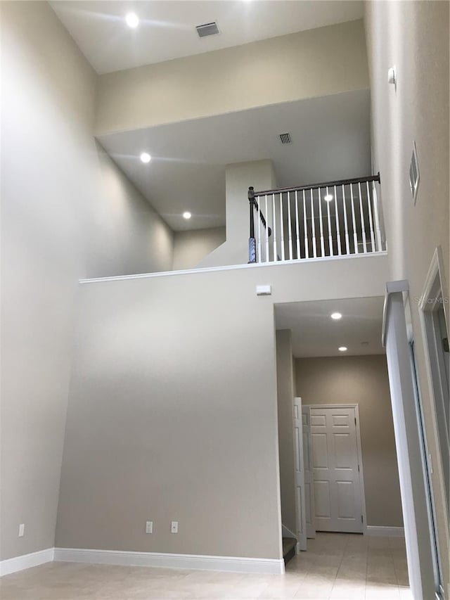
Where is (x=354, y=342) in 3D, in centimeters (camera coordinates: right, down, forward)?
(208, 69, 747)

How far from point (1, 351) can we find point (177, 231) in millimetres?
6092

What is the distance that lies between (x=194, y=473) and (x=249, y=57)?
5776 mm

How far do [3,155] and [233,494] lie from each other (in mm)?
4416

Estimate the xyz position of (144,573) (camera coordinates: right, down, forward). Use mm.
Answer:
(-814, 2765, 4711)

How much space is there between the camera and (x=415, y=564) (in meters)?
2.92

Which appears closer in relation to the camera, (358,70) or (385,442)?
(358,70)

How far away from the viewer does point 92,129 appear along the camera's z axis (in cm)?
707

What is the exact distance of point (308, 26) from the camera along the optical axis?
6625 millimetres

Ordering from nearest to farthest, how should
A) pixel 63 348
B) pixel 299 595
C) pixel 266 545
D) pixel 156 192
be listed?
pixel 299 595 → pixel 266 545 → pixel 63 348 → pixel 156 192

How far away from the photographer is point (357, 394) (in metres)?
8.34

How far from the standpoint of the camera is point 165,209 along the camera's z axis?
9.34 metres

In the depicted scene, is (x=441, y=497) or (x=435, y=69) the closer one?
(x=435, y=69)

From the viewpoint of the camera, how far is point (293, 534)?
20.2 feet

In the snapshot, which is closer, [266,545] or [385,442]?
[266,545]

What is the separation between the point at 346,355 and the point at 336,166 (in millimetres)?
3355

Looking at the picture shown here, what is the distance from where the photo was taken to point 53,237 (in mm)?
5809

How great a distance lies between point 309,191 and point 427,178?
238 inches

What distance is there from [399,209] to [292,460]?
13.4 ft

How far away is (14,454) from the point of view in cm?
487

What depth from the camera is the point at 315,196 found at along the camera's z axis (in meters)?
8.27

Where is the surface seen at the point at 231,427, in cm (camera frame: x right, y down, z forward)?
(8, 144, 526)

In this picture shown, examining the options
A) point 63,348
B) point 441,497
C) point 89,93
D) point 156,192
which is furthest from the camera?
point 156,192
